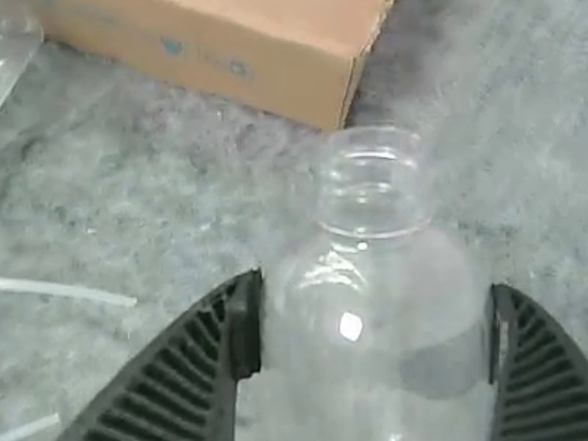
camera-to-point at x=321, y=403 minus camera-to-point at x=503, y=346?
2.6 cm.
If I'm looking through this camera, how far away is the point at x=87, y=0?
23.2 cm.
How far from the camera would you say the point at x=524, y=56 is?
26.9 cm.
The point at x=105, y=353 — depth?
22.9 cm.
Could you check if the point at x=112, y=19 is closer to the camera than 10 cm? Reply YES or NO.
NO.
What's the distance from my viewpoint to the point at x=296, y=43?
20.8 cm.
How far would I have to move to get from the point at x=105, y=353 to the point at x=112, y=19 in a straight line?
11.4 cm.
